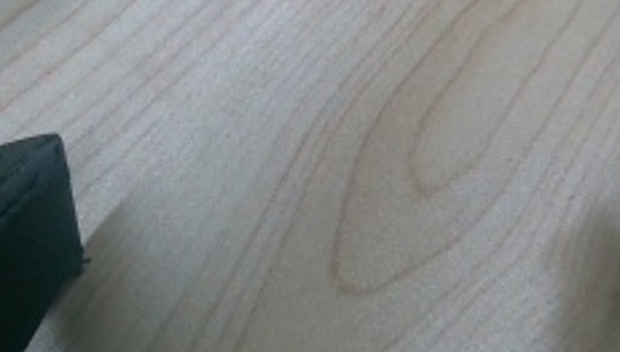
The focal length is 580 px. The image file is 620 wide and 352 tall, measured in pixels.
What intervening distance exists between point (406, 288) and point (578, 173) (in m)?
0.037

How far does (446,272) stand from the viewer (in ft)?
0.308

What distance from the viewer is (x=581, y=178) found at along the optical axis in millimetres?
100

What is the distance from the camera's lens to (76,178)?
0.100 metres

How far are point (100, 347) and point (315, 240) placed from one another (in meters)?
0.037

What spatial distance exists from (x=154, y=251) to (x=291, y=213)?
0.076 ft

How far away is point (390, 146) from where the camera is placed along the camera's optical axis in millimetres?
102

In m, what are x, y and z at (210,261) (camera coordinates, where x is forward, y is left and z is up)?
(0.095, 0.016, -0.014)

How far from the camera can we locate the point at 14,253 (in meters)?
0.071

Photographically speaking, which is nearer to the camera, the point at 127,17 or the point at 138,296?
the point at 138,296

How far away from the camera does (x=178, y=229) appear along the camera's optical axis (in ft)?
0.318

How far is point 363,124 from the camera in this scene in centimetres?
10.4

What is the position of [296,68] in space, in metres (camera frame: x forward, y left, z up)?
(0.108, 0.002, 0.020)

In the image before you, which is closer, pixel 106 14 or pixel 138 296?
pixel 138 296

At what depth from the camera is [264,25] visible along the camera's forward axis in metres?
0.112

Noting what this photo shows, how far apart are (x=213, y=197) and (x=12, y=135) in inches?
1.51

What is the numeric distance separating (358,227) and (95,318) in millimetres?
44

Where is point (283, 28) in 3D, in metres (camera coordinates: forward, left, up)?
(0.112, 0.005, 0.028)

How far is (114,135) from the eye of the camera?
10.3 cm

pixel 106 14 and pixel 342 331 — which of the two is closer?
pixel 342 331
